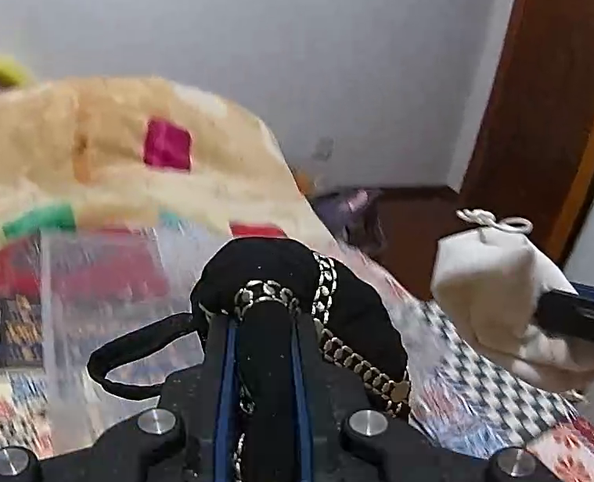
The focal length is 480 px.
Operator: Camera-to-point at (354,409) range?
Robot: approx. 8.8 centimeters
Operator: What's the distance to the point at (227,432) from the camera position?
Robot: approx. 8.0 centimeters
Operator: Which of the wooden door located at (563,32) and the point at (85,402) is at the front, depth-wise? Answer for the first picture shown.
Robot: the point at (85,402)
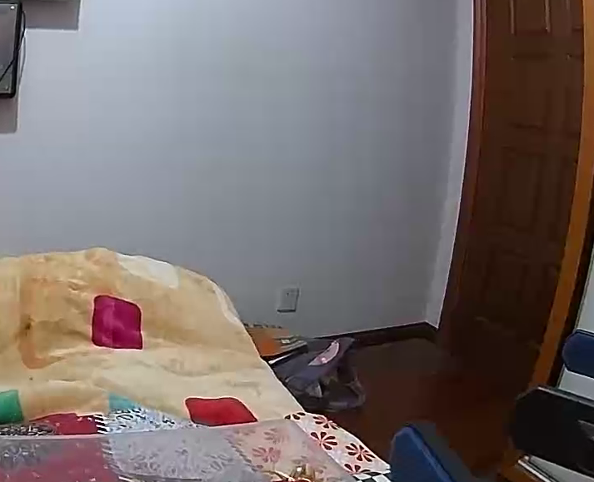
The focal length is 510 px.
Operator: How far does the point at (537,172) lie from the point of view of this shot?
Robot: approx. 198.1 centimeters
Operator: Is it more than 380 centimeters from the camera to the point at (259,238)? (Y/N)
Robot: N
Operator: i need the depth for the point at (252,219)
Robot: approx. 186.7 centimeters
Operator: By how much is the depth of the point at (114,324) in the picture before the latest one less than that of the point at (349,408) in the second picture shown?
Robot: 136.8 centimeters
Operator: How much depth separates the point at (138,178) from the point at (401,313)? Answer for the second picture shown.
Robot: approx. 85.5 centimeters
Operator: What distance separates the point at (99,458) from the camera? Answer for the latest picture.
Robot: approx. 35.2 centimeters
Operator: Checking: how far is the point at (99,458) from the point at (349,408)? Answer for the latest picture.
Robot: approx. 147.7 centimeters
